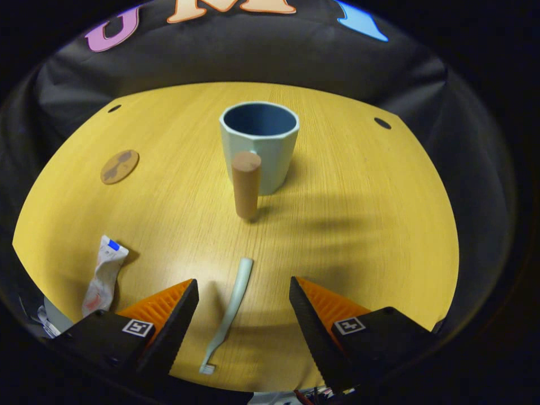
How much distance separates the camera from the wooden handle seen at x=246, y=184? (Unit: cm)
13.2 centimetres, roughly.

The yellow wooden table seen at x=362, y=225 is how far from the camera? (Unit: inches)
Approximately 8.4 inches.

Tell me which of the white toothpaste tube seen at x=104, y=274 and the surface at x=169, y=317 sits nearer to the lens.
Going with the surface at x=169, y=317.

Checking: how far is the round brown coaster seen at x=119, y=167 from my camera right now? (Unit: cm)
Close to 22.1 centimetres.

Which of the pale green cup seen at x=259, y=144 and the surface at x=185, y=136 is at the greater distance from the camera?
My answer is the surface at x=185, y=136.

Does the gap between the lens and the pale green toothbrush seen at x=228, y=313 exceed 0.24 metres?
Nope.

